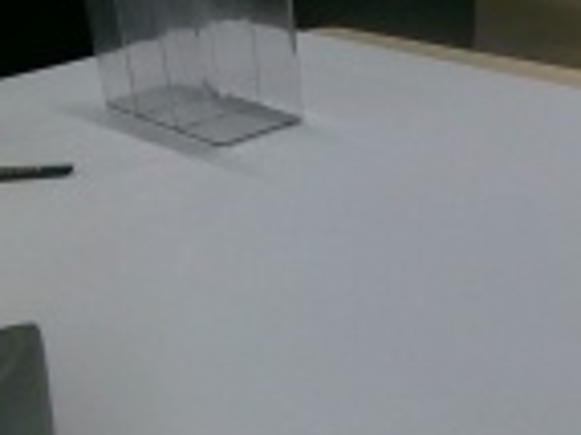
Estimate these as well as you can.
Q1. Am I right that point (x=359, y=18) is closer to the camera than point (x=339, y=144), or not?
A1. no

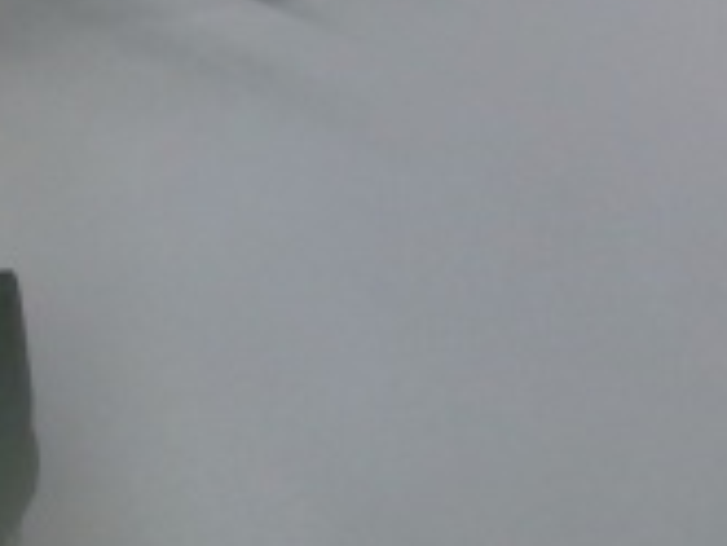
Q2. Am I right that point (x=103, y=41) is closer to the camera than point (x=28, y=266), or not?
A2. no

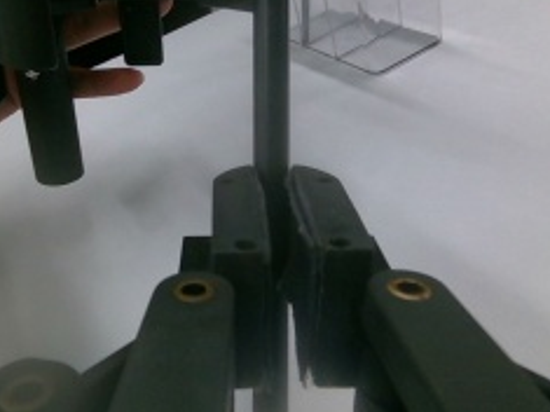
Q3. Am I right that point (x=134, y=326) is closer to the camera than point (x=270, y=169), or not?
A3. no

